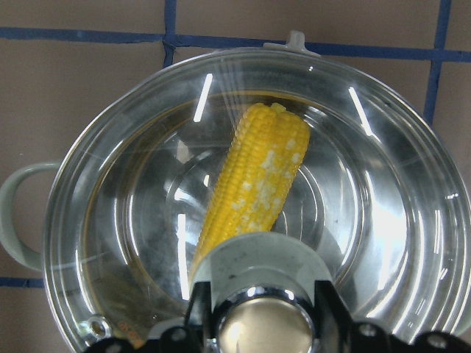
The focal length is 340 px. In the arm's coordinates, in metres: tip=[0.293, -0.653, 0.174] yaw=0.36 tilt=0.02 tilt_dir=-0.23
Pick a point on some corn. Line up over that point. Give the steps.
Corn: at (267, 151)
Where the gripper would land: (262, 299)
Gap right in the image: about 0.011 m
Gap up in the image: about 0.065 m
Image right, in the arm's axes = (cos(yaw), sin(yaw)) = (cos(0.36), sin(0.36)) = (0.936, 0.352)
Image up, in the arm's axes = (-sin(yaw), cos(yaw)) = (-0.352, 0.936)
Move = gap right * image right + gap up * image up = 0.011 * (0.936, 0.352) + 0.065 * (-0.352, 0.936) = (-0.013, 0.065) m
Goal = tip + move = (0.293, -0.653) + (-0.013, 0.065) = (0.280, -0.588) m
Length of the move = sqrt((-0.013)^2 + 0.065^2) = 0.066 m
Lined up to begin with (within 0.02 m)? 0.066 >= 0.02, so no
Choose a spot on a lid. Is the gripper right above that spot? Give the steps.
Lid: at (377, 201)
Where the gripper would land: (262, 299)
Gap right in the image: about 0.093 m
Gap up in the image: about 0.025 m
Image right, in the arm's axes = (cos(yaw), sin(yaw)) = (cos(0.36), sin(0.36)) = (0.936, 0.352)
Image up, in the arm's axes = (-sin(yaw), cos(yaw)) = (-0.352, 0.936)
Move = gap right * image right + gap up * image up = 0.093 * (0.936, 0.352) + 0.025 * (-0.352, 0.936) = (0.078, 0.056) m
Goal = tip + move = (0.293, -0.653) + (0.078, 0.056) = (0.371, -0.597) m
Length of the move = sqrt(0.078^2 + 0.056^2) = 0.096 m
Lined up (within 0.02 m)? 0.096 >= 0.02, so no
